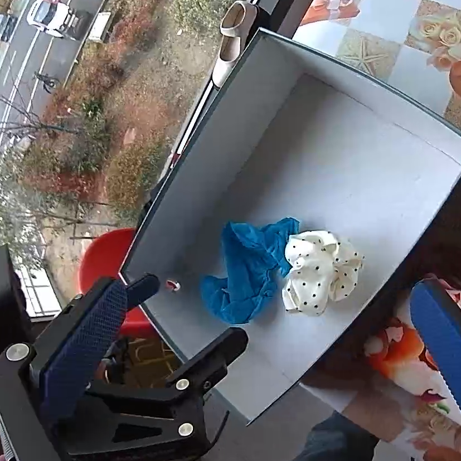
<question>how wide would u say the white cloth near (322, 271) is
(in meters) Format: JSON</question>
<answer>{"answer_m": 0.063}</answer>
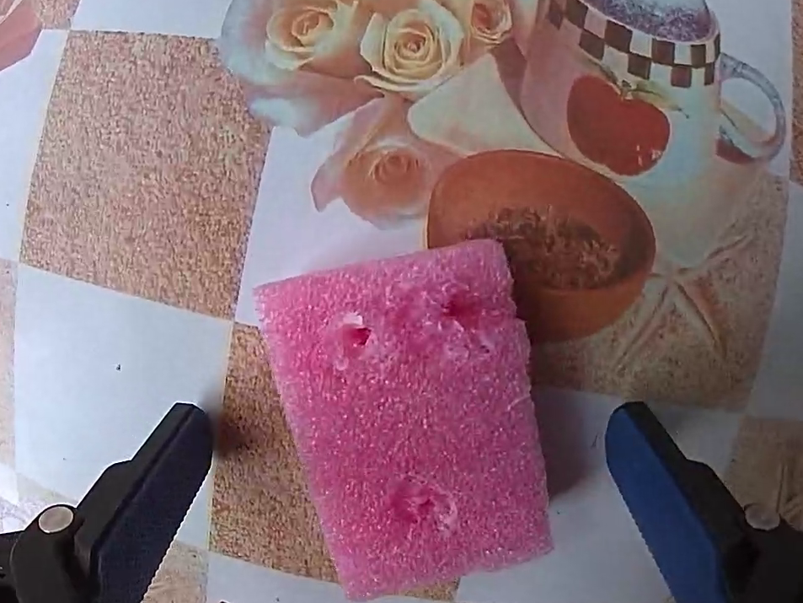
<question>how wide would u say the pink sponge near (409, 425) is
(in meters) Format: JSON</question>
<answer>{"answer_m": 0.045}</answer>
